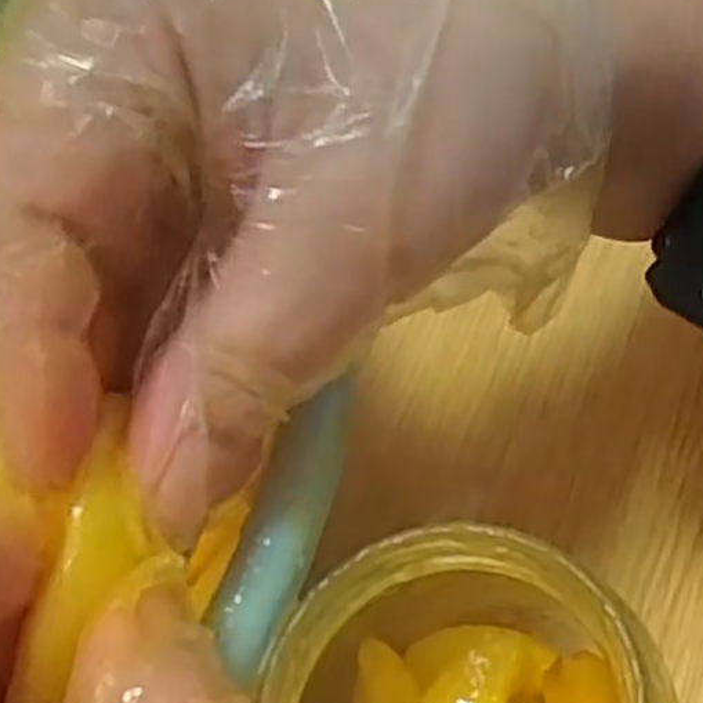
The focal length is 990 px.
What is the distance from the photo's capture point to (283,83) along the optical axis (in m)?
0.150

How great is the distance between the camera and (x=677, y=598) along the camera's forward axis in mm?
284

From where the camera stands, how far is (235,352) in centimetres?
16.1

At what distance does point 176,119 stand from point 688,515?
0.713 feet

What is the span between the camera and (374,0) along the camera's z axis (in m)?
0.155

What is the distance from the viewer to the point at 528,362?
0.335 m

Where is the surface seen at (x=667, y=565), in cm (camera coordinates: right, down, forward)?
(9.6, 6.5, 29.1)

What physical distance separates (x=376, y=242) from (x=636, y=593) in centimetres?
18.1

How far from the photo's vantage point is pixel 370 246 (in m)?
0.155

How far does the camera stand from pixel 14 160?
0.143 meters

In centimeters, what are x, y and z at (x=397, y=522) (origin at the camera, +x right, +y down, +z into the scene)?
(1.5, 5.3, 31.4)

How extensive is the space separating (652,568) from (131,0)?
0.733ft

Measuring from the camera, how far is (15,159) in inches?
5.62

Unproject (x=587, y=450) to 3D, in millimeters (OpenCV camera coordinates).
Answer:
(78, 33, 321)

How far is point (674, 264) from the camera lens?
0.210 m
